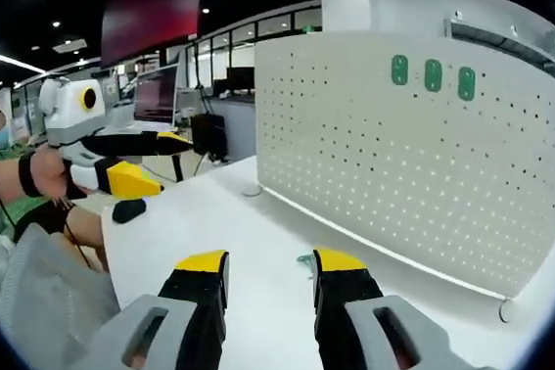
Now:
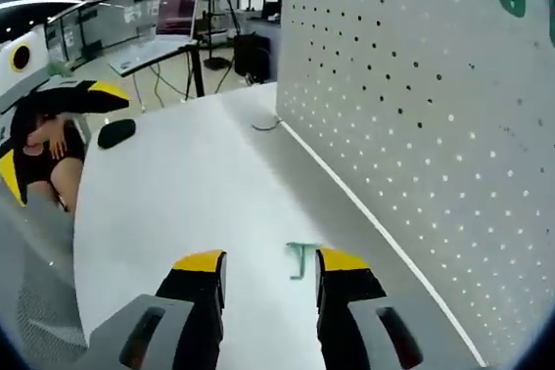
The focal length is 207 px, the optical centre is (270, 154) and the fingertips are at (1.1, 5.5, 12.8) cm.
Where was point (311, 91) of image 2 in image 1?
[286, 162]
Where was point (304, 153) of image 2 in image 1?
[288, 205]
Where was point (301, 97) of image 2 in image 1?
[278, 166]
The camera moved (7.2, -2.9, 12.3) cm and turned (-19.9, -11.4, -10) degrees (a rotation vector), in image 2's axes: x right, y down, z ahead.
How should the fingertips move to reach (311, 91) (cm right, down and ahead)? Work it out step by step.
Match in image 1: (286, 162)
Lens distortion: too large to triangulate
Depth ≈ 29.6 cm
Right of the camera ≈ 6.2 cm
Down from the camera ≈ -9.5 cm
From the fingertips = (right, down, depth) - fingertips = (6.2, -9.5, 29.6) - (1.1, 5.5, 12.8) = (5.1, -15.0, 16.8) cm
Between the fingers? no
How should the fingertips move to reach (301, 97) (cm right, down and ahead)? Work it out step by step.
Match in image 1: (278, 166)
Lens distortion: small
Without the rotation = (278, 166) rotated by (19.9, 11.4, 10) degrees = (326, 97)
Shift in x = 326 - 301 = 25 px
Pixels from centre = 326 - 270 = 56 px
Depth = (focal length · move right - pixels from centre · move ahead) / shift = (207 · 7.2 - 56 · 12.3) / 25 = (1490.4 - 688.8) / 25 = 801.6 / 25 = 32.1 cm
Right of the camera ≈ 5.1 cm
Down from the camera ≈ -9.2 cm
From the fingertips = (right, down, depth) - fingertips = (5.1, -9.2, 32.1) - (1.1, 5.5, 12.8) = (4.0, -14.7, 19.3) cm
Between the fingers? no
